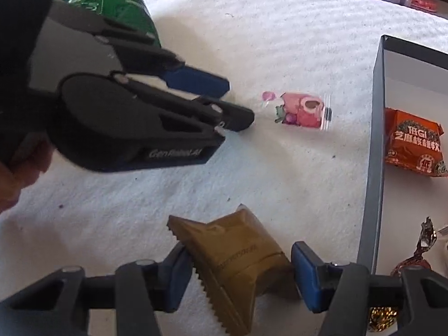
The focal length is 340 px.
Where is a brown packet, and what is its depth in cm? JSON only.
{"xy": [238, 259], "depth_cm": 12.0}
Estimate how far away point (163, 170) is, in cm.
20.8
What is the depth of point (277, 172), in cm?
20.9
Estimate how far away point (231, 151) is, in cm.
21.9
